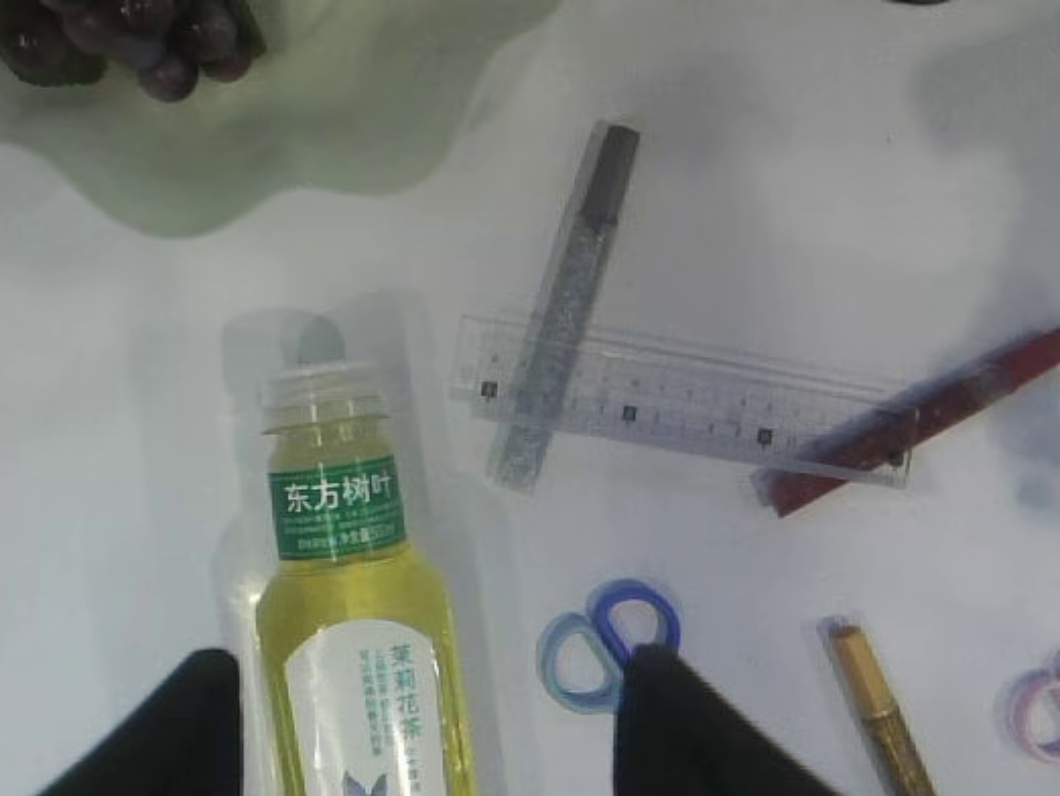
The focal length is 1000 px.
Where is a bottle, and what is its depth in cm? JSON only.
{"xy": [354, 614], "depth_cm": 28.9}
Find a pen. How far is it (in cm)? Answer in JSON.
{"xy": [878, 705], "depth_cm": 36.4}
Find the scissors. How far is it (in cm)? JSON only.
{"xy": [598, 628], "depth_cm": 35.7}
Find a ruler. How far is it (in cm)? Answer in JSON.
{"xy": [687, 396], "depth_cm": 36.0}
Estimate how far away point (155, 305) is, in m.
0.335
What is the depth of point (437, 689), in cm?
29.4
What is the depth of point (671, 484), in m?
0.362
